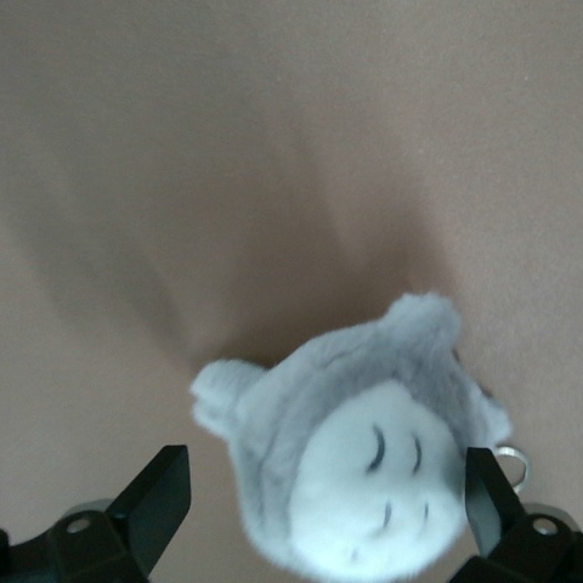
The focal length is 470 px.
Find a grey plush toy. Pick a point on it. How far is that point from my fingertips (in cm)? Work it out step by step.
Where the fingertips would meet: pixel (327, 474), depth: about 16.4 cm
Grey plush toy: pixel (354, 456), depth: about 13.5 cm
Ahead = object depth - fingertip depth = 13.5 - 16.4 = -2.9 cm
Right of the fingertips: about 0.9 cm
Down from the fingertips: about -1.7 cm
Straight-line distance = sqrt(ahead^2 + right^2 + down^2) = sqrt((-2.9)^2 + 0.9^2 + (-1.7)^2) = 3.5 cm
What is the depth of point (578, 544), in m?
0.101
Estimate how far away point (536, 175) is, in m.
0.167
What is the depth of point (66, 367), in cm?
19.8
